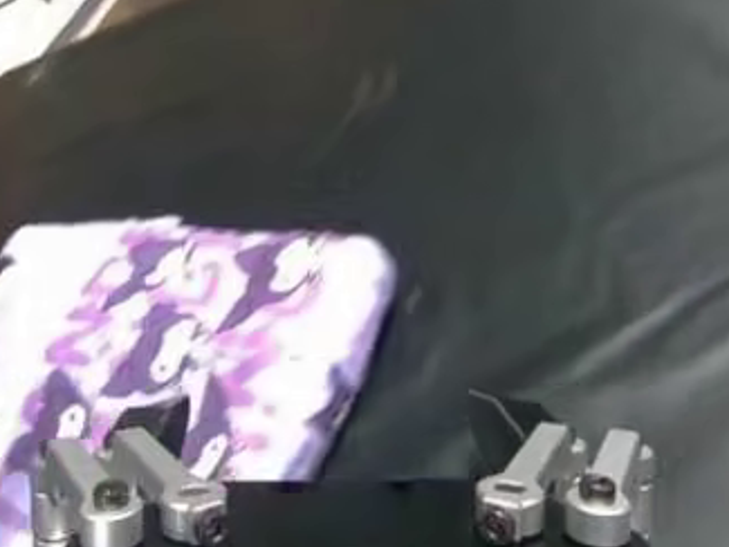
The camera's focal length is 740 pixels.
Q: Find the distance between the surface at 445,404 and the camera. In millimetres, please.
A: About 269 mm.
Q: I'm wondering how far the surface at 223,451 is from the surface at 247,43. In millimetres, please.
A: About 357 mm.
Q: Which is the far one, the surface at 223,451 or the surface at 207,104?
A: The surface at 207,104.
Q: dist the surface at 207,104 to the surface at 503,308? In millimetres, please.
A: About 311 mm.
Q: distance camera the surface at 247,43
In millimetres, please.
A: About 542 mm.
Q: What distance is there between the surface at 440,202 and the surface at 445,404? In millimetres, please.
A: About 103 mm.
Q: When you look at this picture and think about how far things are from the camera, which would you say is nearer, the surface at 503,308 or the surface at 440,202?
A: The surface at 503,308.
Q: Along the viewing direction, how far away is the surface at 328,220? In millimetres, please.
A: About 366 mm.
